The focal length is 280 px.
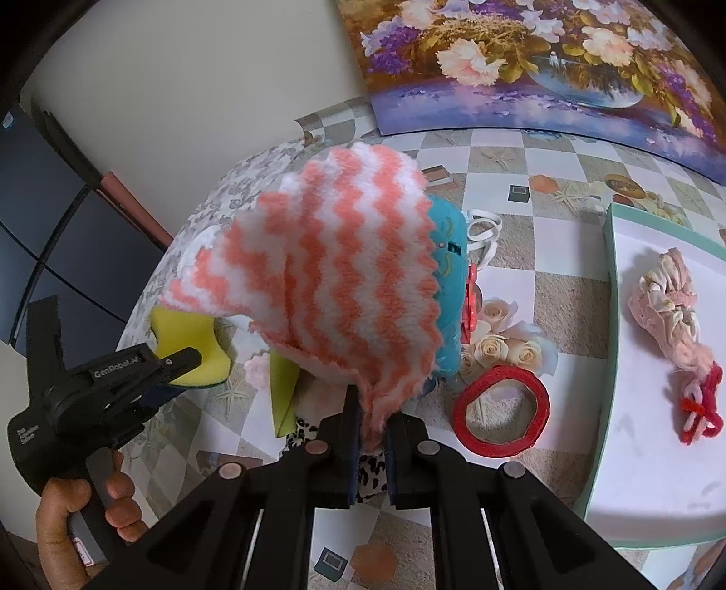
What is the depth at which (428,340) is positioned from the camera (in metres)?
0.103

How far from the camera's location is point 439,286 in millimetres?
104

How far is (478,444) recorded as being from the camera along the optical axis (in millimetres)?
132

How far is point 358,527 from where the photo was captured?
0.141 meters

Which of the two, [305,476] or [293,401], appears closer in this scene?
[305,476]

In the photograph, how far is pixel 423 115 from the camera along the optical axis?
0.995ft

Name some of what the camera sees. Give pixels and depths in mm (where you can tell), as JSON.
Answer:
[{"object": "white tray", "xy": [654, 454]}, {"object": "striped cloth", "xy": [345, 282], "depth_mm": 106}, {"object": "counter", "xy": [522, 314], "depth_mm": 168}]

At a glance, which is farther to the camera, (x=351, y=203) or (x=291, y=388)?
(x=291, y=388)

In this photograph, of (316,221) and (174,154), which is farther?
(174,154)

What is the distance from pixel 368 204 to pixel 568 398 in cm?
15.5

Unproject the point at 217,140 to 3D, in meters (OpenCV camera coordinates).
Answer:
(-0.407, -0.486, 0.559)

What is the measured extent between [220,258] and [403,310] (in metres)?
0.077

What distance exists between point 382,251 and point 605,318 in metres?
0.163

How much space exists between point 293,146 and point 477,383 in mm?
553

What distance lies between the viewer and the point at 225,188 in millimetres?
523

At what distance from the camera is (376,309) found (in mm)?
103

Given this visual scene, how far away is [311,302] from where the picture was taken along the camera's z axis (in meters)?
0.111

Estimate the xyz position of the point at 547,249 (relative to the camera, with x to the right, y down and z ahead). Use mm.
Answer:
(140, -55, 180)
